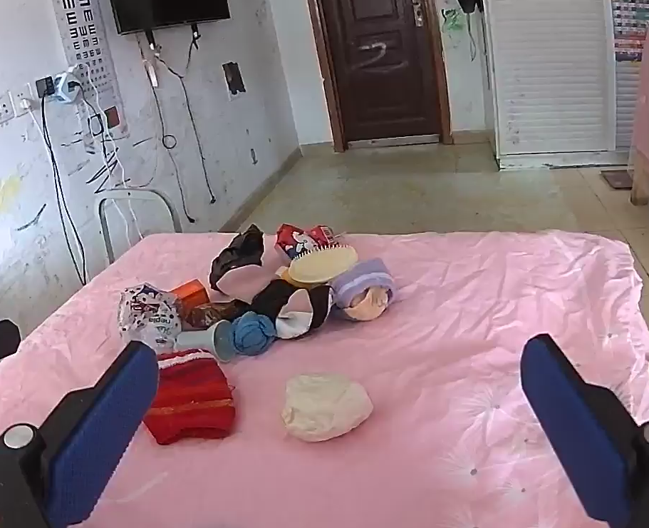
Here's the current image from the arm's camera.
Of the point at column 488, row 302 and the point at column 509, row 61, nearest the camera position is the point at column 488, row 302.
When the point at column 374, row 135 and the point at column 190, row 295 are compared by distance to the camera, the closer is the point at column 190, row 295.
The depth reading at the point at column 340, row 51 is 2.91 m.
